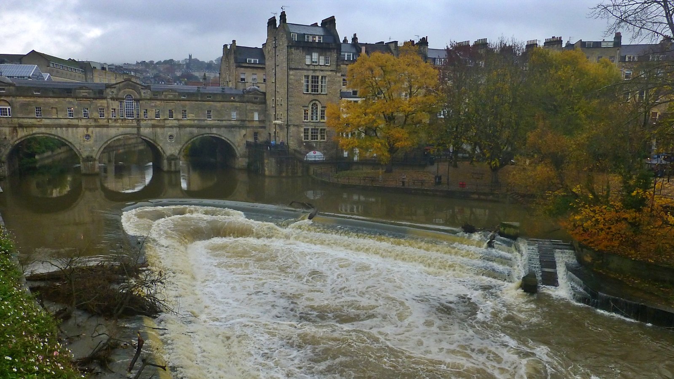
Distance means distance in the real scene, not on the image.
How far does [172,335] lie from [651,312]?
13744 millimetres

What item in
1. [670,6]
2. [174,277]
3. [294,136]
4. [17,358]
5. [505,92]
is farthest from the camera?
[294,136]

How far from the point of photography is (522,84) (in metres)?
33.1

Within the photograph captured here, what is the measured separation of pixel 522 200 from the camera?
30016 mm

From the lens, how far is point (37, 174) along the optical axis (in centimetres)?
4472

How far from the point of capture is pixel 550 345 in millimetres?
13758

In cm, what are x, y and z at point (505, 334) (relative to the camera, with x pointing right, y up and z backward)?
(485, -418, -1436)

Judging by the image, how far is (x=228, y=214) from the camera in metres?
27.4

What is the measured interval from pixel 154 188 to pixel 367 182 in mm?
16546

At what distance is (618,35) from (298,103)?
131ft

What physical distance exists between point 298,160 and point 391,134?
9.97 metres

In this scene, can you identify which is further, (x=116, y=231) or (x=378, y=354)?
(x=116, y=231)

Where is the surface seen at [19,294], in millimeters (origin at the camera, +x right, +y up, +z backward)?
(-6883, -2285, -10789)

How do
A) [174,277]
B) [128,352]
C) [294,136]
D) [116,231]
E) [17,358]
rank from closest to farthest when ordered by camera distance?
1. [17,358]
2. [128,352]
3. [174,277]
4. [116,231]
5. [294,136]

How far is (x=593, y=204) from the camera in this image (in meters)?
19.3

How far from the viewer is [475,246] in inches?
850

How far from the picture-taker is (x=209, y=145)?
2274 inches

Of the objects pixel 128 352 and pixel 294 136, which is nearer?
pixel 128 352

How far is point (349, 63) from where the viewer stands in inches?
1959

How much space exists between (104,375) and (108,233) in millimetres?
14708

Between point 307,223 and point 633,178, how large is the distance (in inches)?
557

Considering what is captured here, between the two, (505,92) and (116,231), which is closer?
(116,231)

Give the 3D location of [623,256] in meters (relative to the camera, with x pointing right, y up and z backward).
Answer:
(10.14, -2.37, -17.66)
